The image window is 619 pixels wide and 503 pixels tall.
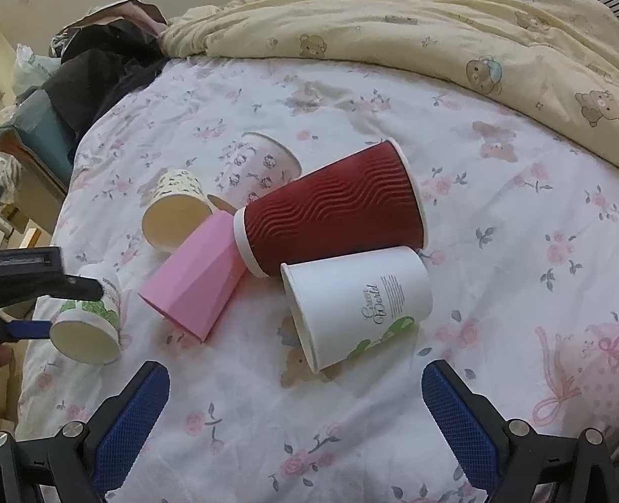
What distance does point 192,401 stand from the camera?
20.8 centimetres

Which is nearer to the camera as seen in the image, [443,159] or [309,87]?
[443,159]

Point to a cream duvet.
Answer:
(483, 37)

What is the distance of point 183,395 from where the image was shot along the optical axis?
213 millimetres

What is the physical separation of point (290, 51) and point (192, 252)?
0.444m

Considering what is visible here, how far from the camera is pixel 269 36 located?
1.572ft

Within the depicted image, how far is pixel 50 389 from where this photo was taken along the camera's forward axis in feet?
0.717

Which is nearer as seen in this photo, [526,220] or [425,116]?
[526,220]

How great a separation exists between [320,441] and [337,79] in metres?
0.439

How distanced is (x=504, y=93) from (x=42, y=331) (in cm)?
56.2

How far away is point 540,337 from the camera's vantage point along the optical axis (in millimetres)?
160

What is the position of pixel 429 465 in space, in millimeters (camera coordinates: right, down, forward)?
(72, 121, 137)

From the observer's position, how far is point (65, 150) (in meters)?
0.501

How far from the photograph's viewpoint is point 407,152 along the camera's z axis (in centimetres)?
29.3

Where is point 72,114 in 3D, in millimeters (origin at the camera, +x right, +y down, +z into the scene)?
(-557, -346, 524)

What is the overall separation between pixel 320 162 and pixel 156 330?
23.8 centimetres

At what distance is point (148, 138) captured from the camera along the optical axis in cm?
45.5

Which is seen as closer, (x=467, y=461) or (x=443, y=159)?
(x=467, y=461)
